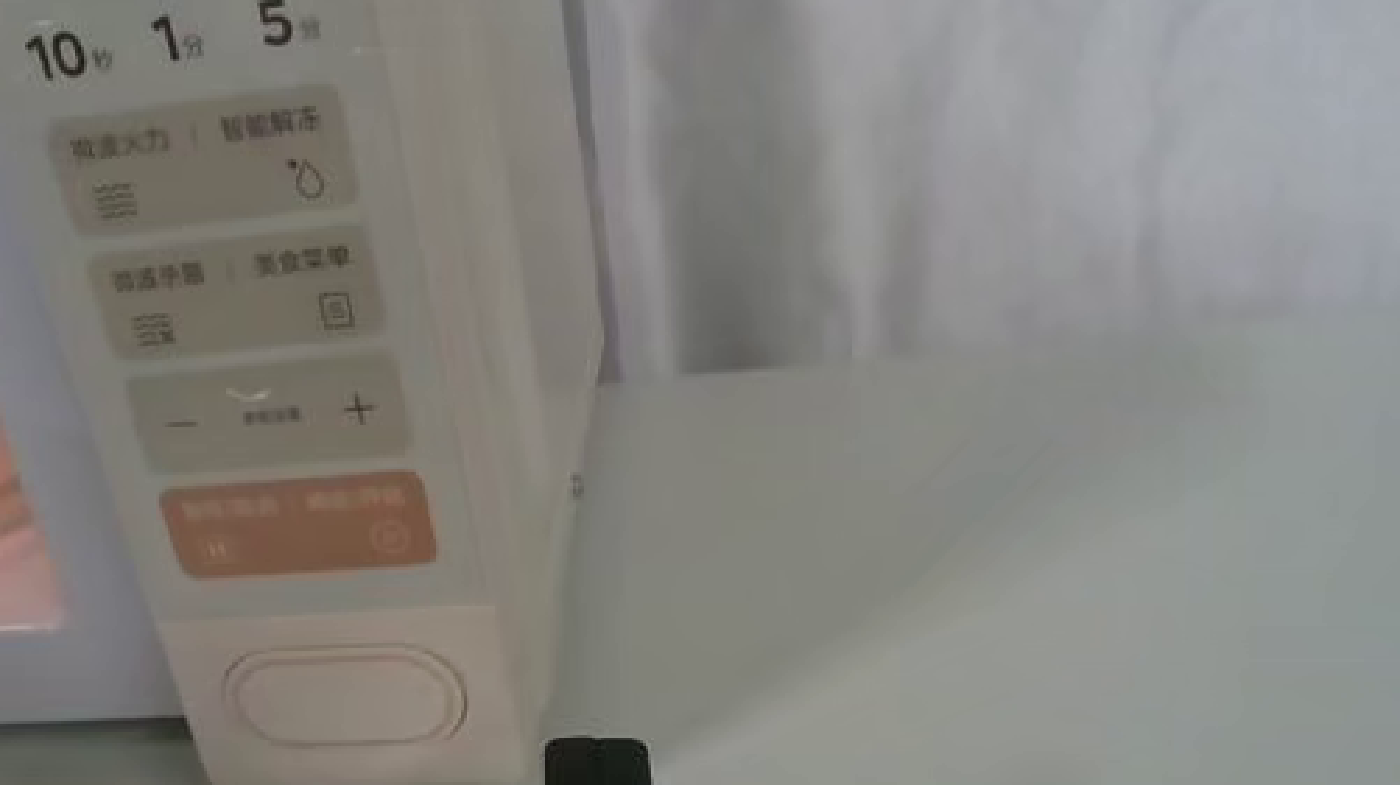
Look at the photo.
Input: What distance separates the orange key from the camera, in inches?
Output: Measured from the camera, the orange key is 9.2 inches away.
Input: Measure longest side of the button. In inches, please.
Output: Measured along its longest side, the button is about 2.2 inches.
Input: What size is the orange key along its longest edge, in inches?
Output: The maximum extent of the orange key is roughly 2.2 inches.
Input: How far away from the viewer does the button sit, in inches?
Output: The picture puts the button at a depth of 10.0 inches.
